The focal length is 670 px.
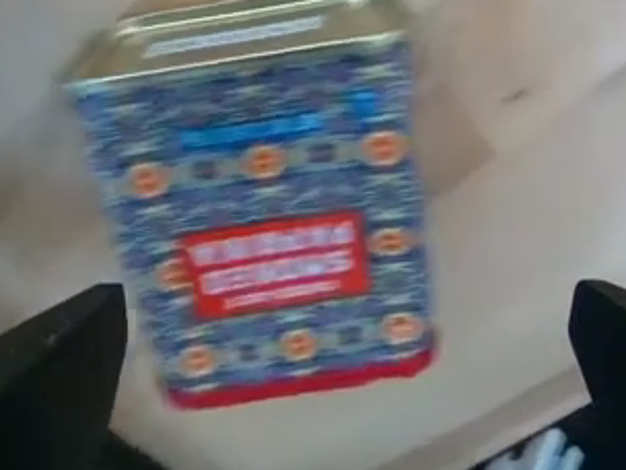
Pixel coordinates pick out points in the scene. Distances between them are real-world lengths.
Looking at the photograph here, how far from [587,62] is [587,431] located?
126 millimetres

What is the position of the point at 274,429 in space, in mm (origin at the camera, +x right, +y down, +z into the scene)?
(-13, 64, 226)

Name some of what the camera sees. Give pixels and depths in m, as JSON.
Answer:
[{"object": "flat tin", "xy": [252, 196], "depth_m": 0.123}]

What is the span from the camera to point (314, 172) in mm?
121

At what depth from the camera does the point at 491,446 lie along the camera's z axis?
232 mm

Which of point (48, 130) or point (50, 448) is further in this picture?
point (48, 130)

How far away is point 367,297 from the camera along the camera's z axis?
5.38 inches

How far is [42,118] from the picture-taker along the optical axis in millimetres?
162

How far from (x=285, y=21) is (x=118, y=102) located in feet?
0.122

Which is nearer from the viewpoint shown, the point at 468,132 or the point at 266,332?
the point at 266,332

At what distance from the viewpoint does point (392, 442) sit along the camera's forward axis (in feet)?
0.756

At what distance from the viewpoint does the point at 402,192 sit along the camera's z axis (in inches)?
4.89

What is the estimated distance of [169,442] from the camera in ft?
0.746

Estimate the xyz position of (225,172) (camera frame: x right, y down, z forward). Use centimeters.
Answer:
(-1.6, -1.1, 12.0)

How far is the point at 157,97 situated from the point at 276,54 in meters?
0.022

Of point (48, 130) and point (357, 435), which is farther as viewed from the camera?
point (357, 435)

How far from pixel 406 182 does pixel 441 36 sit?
50mm

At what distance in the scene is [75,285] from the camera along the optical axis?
190 mm
